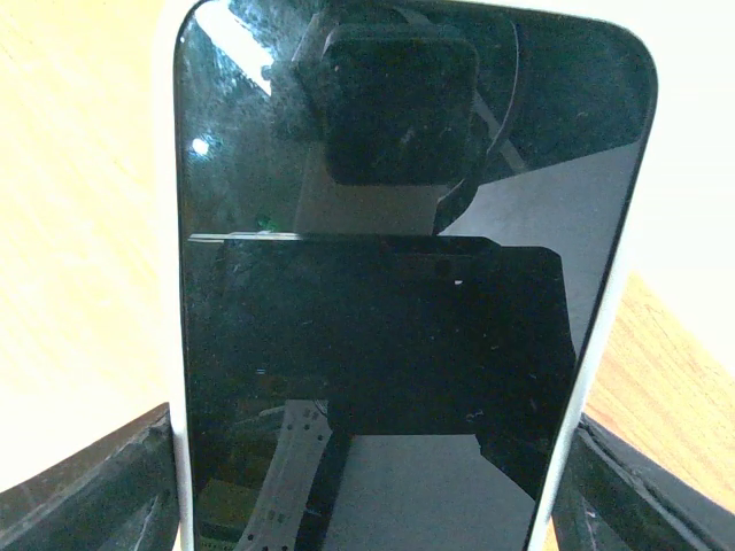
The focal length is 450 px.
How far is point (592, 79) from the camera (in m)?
0.064
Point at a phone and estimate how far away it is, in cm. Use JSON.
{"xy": [388, 339], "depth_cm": 7.6}
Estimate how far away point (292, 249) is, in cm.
7.1
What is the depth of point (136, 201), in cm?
36.5
